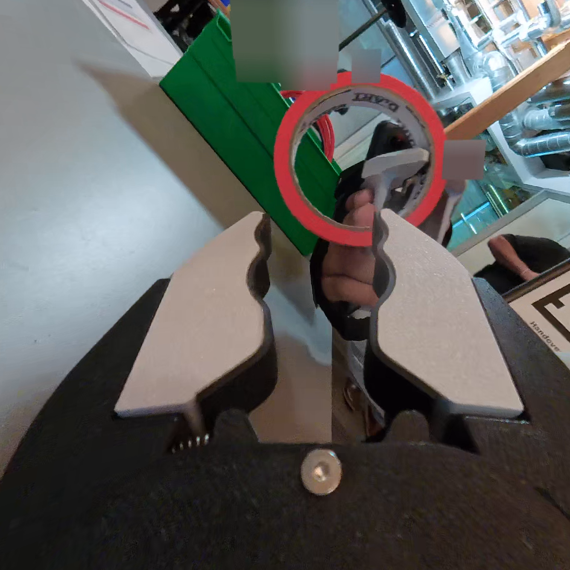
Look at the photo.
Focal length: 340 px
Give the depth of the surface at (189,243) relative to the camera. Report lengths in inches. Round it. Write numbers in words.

ten inches

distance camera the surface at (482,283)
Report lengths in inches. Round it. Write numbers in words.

three inches

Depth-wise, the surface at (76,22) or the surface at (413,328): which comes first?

the surface at (413,328)

